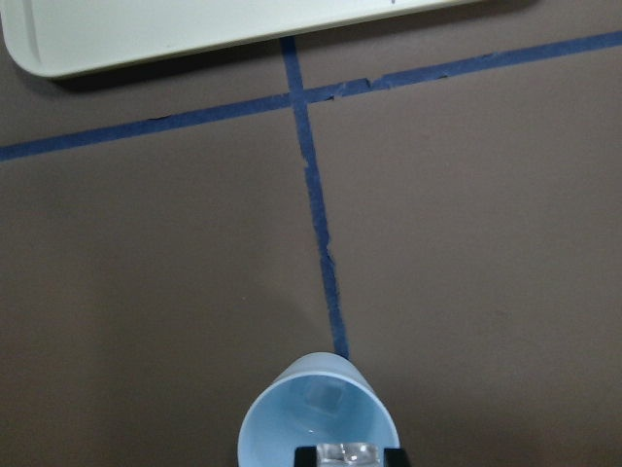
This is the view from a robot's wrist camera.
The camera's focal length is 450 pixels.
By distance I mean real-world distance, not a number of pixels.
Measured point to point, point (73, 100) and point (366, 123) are twenty centimetres apart.
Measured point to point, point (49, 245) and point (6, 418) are twelve centimetres apart.
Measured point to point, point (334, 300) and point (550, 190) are sixteen centimetres apart.
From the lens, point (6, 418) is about thirty centimetres away.
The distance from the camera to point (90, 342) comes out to thirty centimetres.
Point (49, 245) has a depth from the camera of thirty-one centimetres.
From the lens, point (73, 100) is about thirty-one centimetres away.
